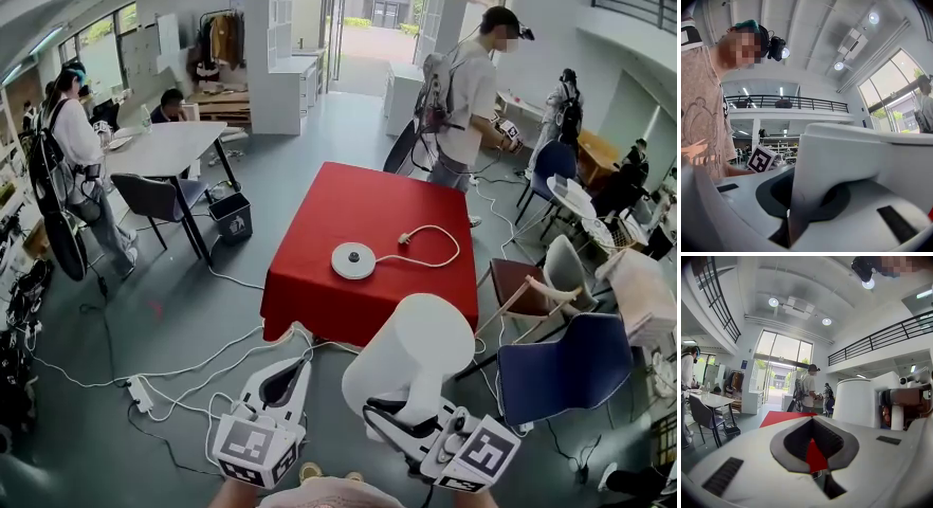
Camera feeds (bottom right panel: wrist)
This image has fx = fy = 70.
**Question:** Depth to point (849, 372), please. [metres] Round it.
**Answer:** 4.87 metres

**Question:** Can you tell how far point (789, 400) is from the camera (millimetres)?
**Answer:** 3121 millimetres

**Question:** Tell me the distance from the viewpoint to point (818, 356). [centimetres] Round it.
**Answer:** 494 centimetres

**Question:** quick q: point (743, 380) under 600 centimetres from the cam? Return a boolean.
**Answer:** True

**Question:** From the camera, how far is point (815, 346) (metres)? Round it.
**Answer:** 4.87 metres

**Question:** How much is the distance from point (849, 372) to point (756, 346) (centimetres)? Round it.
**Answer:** 624 centimetres

